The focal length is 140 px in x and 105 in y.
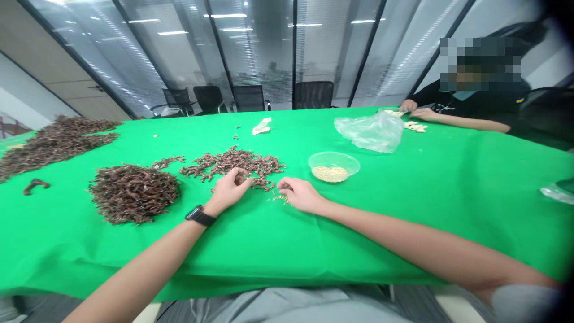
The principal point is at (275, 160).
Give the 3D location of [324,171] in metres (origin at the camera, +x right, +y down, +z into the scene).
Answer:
(0.151, 0.045, 0.440)

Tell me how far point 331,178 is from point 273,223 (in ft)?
0.75

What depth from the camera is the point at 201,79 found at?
3490 millimetres

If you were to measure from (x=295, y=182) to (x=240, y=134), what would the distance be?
0.54 m

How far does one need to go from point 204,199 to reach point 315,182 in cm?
32.1

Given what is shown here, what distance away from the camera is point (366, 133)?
0.53 metres

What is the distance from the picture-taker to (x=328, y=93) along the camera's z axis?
1.55 metres

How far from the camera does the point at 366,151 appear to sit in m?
0.54

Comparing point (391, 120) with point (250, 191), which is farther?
point (391, 120)

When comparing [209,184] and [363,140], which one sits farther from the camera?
[363,140]

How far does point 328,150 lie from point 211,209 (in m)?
0.50

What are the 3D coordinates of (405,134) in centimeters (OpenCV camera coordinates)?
(59.7, -16.4, 64.9)

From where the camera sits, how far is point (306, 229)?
302mm

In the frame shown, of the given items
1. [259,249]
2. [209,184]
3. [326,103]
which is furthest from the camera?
[326,103]

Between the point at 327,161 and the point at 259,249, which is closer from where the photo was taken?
the point at 259,249

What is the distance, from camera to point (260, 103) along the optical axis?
2.36 meters

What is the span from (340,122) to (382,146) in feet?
0.66

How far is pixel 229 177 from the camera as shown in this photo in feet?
1.15

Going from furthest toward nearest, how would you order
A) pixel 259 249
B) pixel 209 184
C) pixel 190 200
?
pixel 209 184 → pixel 190 200 → pixel 259 249

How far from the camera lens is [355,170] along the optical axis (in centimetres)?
40.0

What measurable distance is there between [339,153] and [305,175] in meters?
0.13

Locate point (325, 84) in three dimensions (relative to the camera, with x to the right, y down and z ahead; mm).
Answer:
(549, -1110, 1547)

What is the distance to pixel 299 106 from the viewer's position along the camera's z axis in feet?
5.25
